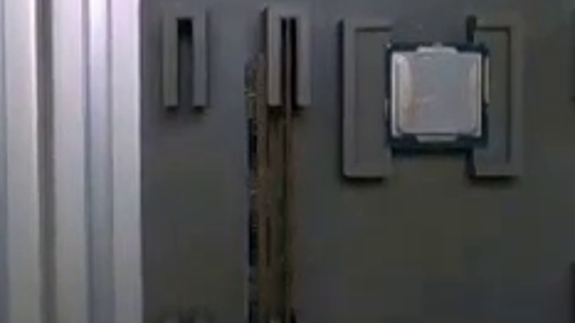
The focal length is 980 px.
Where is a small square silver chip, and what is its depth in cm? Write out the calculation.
Position in the image: (435, 82)
Opposite edges: (438, 45), (438, 144)
Size in the image = 144 − 45 = 99 px
True size ≈ 3.5 cm
Distance from the camera = focal length × true size / size in the image = 980 × 3.5 / 99 = 34.6 cm
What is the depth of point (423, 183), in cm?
35.7
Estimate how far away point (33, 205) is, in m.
0.364
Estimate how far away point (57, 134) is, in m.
0.363
